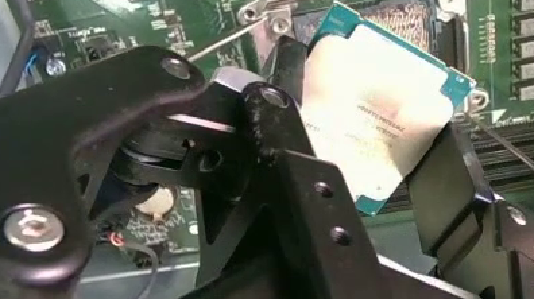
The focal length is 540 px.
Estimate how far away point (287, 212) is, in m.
0.081
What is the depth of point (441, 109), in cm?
14.6
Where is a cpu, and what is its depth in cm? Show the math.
Pixel: (380, 119)
Opposite edges: (306, 59), (425, 152)
Apparent size = sqrt((425 - 306)**2 + (152 - 59)**2) = 151 px
True size ~ 4.3 cm
Depth = focal length * true size / apparent size = 540 * 4.3 / 151 = 15.4 cm
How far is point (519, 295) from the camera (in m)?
0.090
